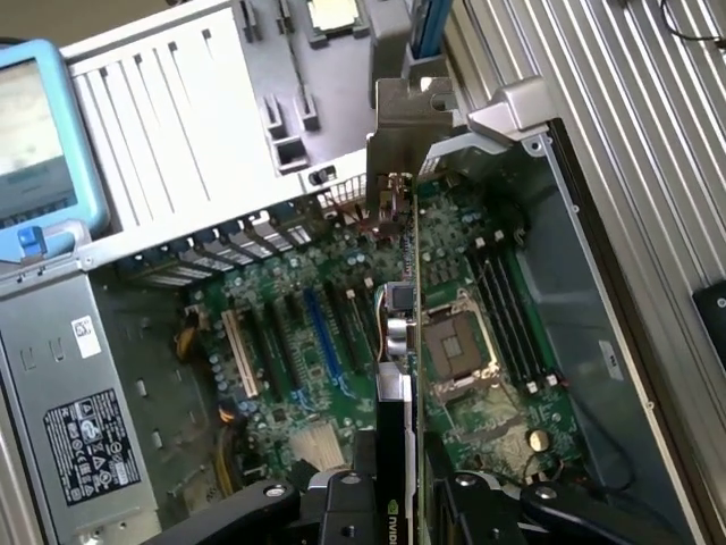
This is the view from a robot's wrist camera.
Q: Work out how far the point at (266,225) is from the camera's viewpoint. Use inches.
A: I'd estimate 13.6 inches.
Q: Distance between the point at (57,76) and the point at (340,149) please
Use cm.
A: About 30.4 centimeters apart.
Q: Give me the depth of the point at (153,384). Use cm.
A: Maybe 33.8 centimeters.
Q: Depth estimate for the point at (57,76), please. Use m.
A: It's about 0.459 meters away.
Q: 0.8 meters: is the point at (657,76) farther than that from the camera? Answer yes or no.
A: No
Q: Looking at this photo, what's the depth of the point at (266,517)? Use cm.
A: Around 8.6 centimeters.
